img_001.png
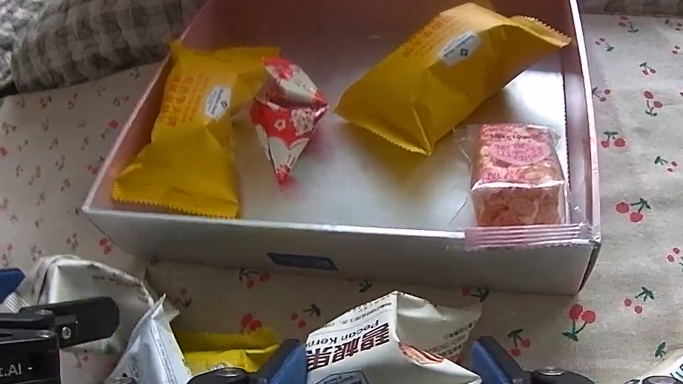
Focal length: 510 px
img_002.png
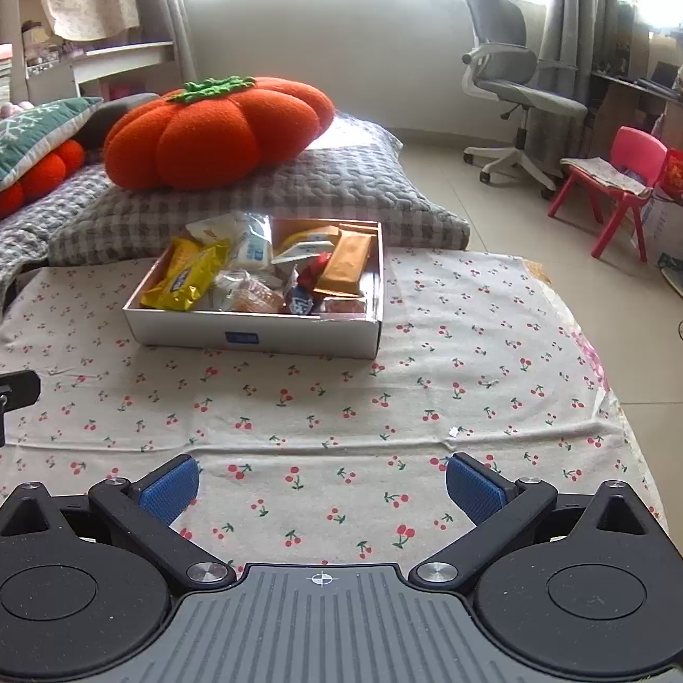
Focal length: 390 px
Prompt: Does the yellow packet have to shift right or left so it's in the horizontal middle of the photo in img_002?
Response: right

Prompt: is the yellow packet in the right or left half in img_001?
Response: right

